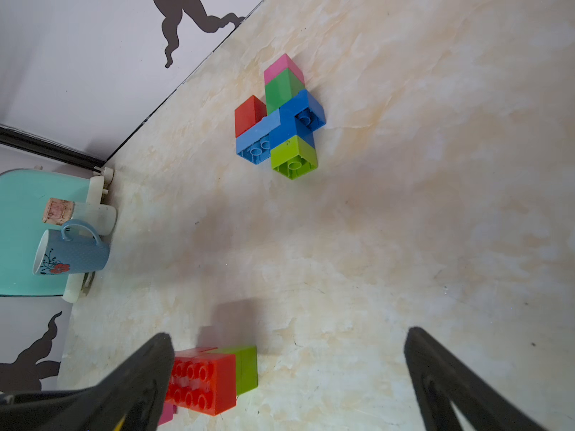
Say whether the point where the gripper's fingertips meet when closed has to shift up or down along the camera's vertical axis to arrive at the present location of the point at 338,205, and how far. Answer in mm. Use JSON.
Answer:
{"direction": "up", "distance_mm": 56}

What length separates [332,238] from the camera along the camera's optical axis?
206mm

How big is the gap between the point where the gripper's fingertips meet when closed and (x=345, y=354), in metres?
0.10

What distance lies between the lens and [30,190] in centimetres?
51.3

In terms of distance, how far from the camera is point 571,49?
0.13 m

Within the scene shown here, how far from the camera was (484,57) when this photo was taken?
160mm

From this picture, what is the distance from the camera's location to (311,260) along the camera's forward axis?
0.21 meters

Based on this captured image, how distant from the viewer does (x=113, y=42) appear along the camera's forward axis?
1.472ft

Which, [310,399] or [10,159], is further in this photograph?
[10,159]

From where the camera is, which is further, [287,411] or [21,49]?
[21,49]

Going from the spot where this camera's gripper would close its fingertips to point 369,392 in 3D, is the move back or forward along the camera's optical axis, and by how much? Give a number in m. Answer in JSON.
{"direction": "forward", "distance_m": 0.069}

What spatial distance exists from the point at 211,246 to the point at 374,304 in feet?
0.69

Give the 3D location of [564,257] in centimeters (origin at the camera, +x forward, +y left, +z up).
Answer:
(12.2, -14.0, -2.0)

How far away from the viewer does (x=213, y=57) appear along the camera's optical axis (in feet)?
1.38

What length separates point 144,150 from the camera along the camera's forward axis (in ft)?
1.76

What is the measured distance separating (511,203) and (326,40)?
0.736 feet

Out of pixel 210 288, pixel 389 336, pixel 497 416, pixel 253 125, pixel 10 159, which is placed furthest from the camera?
pixel 10 159

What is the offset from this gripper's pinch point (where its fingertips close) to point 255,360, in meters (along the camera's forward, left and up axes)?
(0.131, 0.031, -0.076)

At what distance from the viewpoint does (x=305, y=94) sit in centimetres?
21.4

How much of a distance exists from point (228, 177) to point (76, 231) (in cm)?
40.2

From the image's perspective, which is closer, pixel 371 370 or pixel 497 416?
pixel 497 416

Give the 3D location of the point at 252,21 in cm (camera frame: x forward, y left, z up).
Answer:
(36.2, 5.4, 27.8)

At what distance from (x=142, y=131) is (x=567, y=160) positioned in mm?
685

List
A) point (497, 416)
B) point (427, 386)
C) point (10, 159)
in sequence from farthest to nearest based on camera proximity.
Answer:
point (10, 159) → point (427, 386) → point (497, 416)

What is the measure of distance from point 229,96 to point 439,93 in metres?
0.28

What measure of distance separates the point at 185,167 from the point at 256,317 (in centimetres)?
26.5

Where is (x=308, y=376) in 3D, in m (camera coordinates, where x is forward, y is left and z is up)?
(0.194, -0.017, -0.118)
